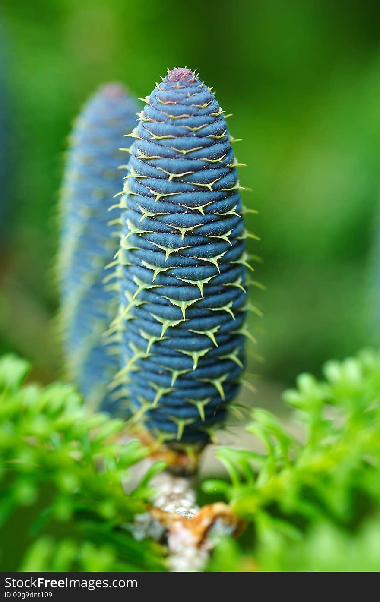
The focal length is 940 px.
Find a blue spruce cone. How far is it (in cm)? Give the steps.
Location: (181, 264)
Opposite edges: (181, 68), (181, 445)
Size in pixels = 445 - 68 = 377 px
True size ≈ 6.4 cm
Depth = focal length * true size / size in pixels = 940 * 6.4 / 377 = 16.0 cm
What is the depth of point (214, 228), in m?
0.16
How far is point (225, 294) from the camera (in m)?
0.16
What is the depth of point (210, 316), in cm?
16.5
